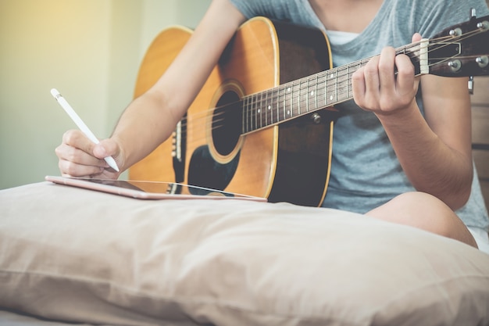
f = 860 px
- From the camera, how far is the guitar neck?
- 1.29 m
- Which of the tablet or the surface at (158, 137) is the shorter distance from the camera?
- The tablet
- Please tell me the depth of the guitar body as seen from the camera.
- 1.43 m
